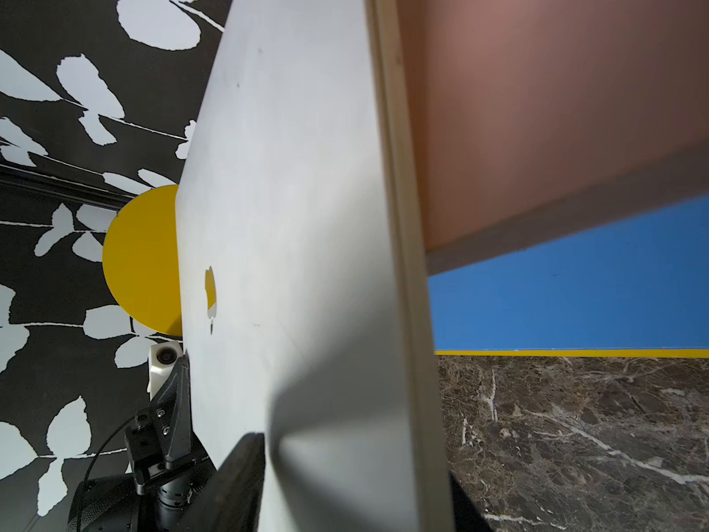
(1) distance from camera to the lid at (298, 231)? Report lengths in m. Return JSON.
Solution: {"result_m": 0.079}
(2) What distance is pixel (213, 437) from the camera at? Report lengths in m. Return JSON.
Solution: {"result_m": 0.170}
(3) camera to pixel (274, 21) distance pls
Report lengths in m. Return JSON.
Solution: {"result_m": 0.090}
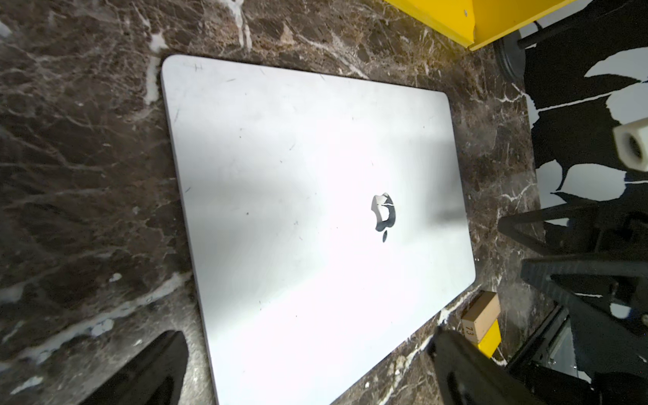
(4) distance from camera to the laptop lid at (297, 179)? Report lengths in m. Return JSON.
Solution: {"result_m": 0.177}
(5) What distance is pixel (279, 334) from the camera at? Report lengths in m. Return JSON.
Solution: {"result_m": 0.162}
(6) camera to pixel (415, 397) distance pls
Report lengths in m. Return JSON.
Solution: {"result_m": 0.252}
